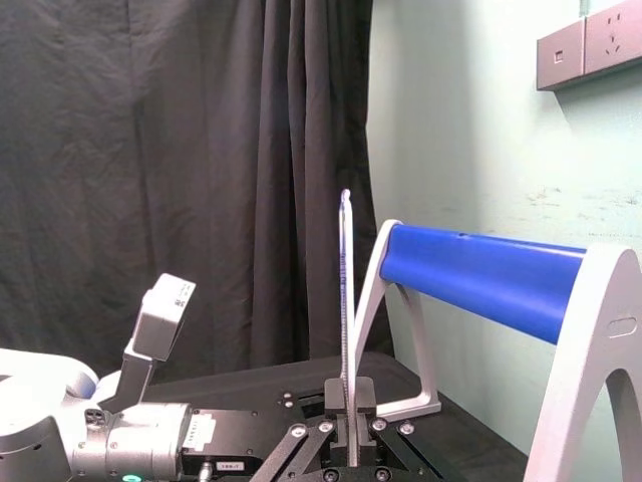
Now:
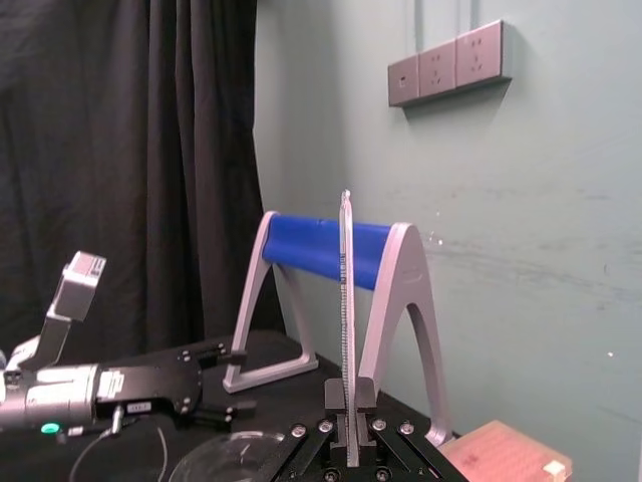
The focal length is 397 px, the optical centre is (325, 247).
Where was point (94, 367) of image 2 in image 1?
[184, 406]
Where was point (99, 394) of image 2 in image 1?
[186, 444]
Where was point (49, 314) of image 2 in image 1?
[129, 351]
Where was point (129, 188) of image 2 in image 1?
[241, 192]
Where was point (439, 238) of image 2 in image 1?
hidden
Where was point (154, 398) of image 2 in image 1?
[248, 456]
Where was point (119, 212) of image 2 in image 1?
[231, 216]
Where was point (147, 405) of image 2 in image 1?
[240, 464]
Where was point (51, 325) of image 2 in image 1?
[131, 363]
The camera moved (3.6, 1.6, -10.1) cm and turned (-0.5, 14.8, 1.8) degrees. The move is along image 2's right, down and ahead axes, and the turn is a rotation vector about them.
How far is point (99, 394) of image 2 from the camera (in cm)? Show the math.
Same point in image 1: (186, 444)
Lens distortion: small
With the camera's turn undone = (186, 444) rotated by (0.5, -14.8, -1.8) degrees = (65, 473)
Disparity in y = 473 - 394 = 79 px
Pixels from centre = 473 - 247 = 226 px
Depth = (focal length * move down - pixels from centre * move ahead) / disparity = (397 * 1.6 - 226 * (-10.1)) / 79 = (635.2 - (-2282.6)) / 79 = 2917.8 / 79 = 36.9 cm
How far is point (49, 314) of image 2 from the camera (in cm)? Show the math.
Same point in image 1: (129, 351)
Lens distortion: small
With the camera's turn undone = (129, 351) rotated by (0.5, -14.8, -1.8) degrees = (-16, 375)
Disparity in x = -16 - 49 = -65 px
Pixels from centre = -16 - 325 = -341 px
Depth = (focal length * move right - pixels from centre * move ahead) / disparity = (397 * 3.6 - (-341) * (-10.1)) / (-65) = (1429.2 - 3444.1) / (-65) = -2014.9 / (-65) = 31.0 cm
